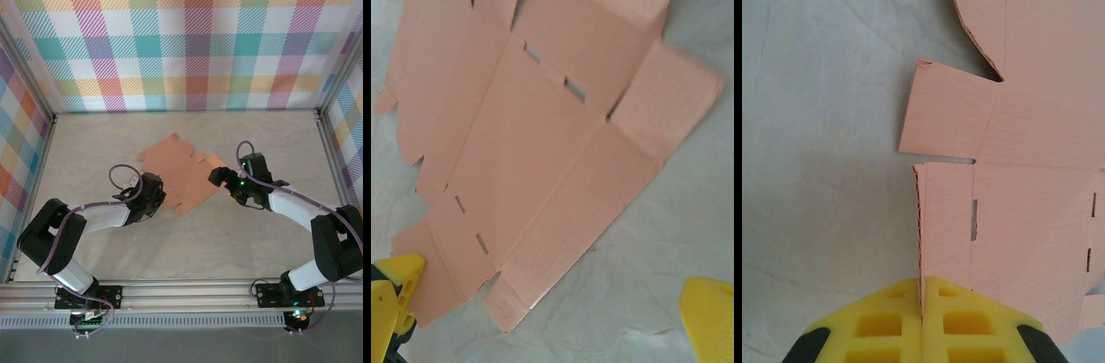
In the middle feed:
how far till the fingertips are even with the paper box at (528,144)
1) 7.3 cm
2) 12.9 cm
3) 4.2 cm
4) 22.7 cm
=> 2) 12.9 cm
